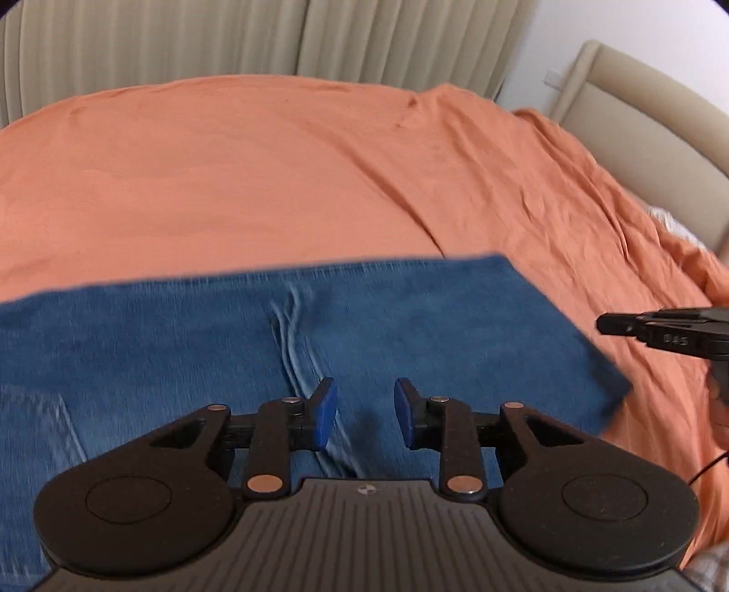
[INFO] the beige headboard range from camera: 891 mm
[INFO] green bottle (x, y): green bottle not found
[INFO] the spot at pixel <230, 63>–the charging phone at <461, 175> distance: not found
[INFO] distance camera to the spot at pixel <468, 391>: 238 mm
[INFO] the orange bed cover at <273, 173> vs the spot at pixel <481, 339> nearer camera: the spot at pixel <481, 339>
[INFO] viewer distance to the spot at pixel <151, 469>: 57 mm
